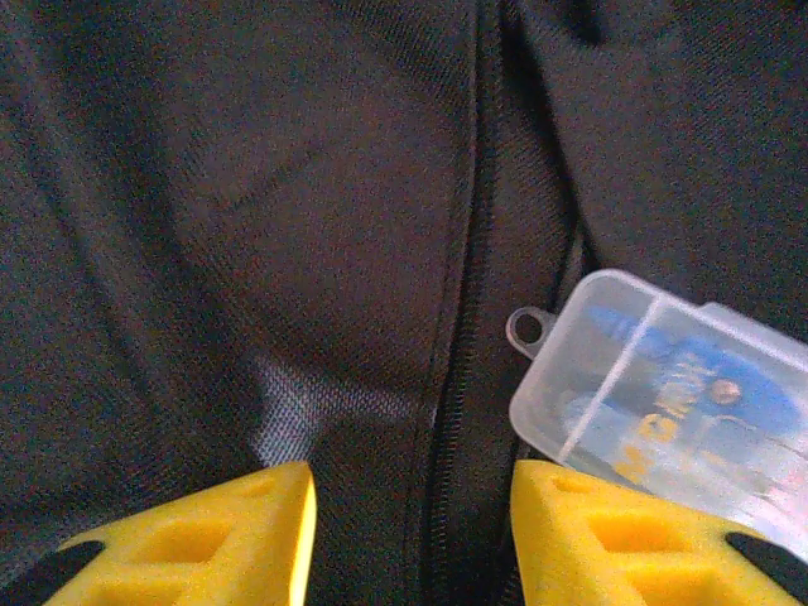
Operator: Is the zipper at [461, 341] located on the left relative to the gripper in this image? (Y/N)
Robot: N
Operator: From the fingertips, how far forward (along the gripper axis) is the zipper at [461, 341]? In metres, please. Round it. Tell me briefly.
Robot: Roughly 0.03 metres.
